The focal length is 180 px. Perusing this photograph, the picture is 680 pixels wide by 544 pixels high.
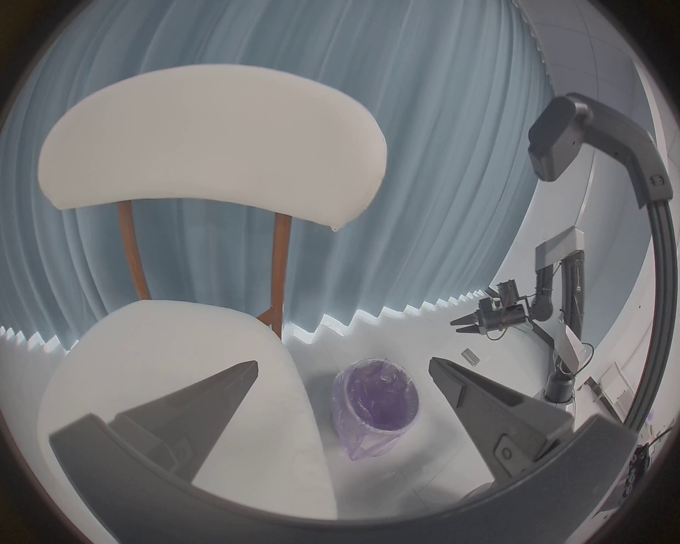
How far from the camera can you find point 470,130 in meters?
0.592

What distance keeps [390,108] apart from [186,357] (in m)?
0.813

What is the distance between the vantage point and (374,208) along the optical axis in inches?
26.40

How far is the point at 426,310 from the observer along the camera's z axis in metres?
1.309

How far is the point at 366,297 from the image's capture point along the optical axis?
1.030m

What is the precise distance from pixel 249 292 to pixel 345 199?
598mm

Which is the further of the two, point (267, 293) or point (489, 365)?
point (489, 365)

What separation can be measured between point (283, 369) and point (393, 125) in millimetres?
747

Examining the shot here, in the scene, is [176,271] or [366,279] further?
[366,279]

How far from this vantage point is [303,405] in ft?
0.643

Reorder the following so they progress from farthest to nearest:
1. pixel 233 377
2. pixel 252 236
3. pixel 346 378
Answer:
1. pixel 252 236
2. pixel 346 378
3. pixel 233 377

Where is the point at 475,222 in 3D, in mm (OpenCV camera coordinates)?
(874, -325, 997)

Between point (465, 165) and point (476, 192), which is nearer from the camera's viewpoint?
point (465, 165)

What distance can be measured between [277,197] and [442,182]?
0.774m

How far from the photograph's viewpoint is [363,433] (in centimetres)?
33.6

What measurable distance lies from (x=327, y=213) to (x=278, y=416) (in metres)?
0.239

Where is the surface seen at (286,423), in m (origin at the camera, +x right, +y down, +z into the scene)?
(-0.060, 0.169, 0.166)

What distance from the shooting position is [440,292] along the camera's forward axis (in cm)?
130.9

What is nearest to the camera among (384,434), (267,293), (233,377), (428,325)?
(233,377)

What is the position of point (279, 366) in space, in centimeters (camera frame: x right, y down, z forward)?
(-8.4, 13.2, 23.4)

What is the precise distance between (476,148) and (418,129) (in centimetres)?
47.0

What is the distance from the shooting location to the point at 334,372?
0.713 meters

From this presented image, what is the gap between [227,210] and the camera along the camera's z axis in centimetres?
43.5
